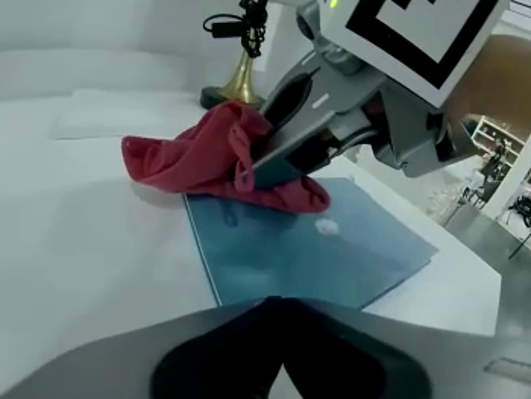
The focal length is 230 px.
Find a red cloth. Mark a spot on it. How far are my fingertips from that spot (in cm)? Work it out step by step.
Where the fingertips would meet: at (294, 294), depth ≈ 11.0 cm
Red cloth: at (208, 158), depth ≈ 14.7 cm
Forward = object depth - fingertip depth = 14.7 - 11.0 = 3.7 cm
Right of the fingertips ≈ -5.4 cm
Down from the fingertips ≈ -7.4 cm
Distance = √(forward² + right² + down²) = √(3.7² + (-5.4)² + (-7.4)²) = 9.9 cm
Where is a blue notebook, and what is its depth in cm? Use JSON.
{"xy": [351, 254], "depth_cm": 17.0}
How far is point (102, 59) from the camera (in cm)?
30.4
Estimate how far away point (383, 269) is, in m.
0.165
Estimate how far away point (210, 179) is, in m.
0.160
